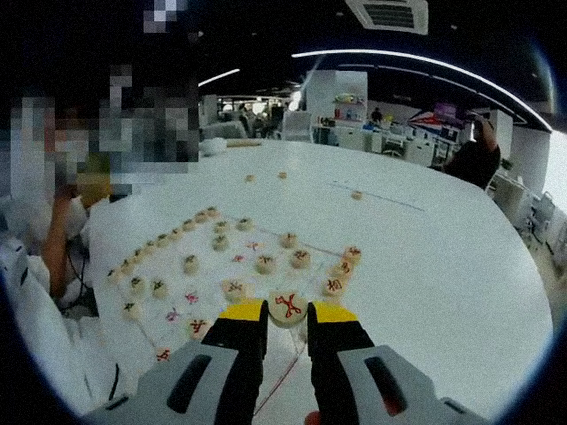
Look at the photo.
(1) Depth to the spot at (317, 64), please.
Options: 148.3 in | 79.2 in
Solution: 148.3 in
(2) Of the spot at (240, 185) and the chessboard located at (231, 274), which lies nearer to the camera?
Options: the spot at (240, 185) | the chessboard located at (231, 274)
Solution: the chessboard located at (231, 274)
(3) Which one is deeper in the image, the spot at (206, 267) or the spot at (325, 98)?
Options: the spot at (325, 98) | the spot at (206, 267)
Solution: the spot at (325, 98)
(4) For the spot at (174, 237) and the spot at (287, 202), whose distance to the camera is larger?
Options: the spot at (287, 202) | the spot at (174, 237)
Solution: the spot at (287, 202)
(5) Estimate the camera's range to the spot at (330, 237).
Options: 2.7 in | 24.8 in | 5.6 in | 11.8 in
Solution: 11.8 in
